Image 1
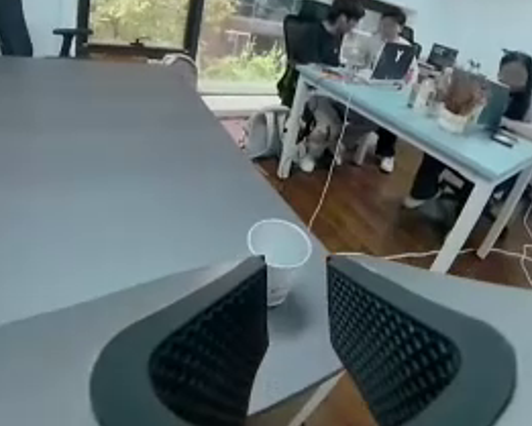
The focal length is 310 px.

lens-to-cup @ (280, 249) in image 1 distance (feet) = 1.4
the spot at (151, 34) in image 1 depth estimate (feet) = 6.7
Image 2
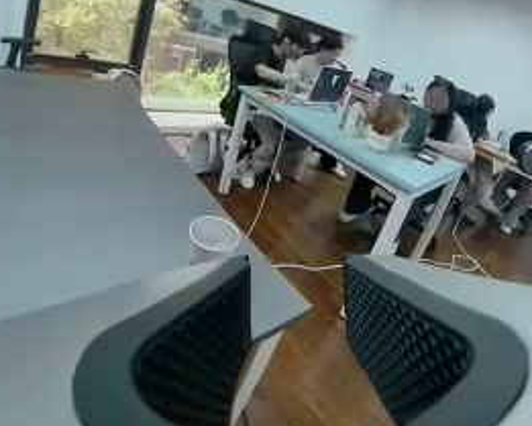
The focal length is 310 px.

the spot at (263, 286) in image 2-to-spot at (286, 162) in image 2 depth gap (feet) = 6.0
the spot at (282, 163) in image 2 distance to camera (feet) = 7.7
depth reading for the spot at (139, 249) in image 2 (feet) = 1.7
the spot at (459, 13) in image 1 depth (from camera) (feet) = 10.2
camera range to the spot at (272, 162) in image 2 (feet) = 7.2
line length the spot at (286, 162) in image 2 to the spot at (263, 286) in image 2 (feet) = 6.2
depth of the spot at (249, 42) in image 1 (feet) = 7.9
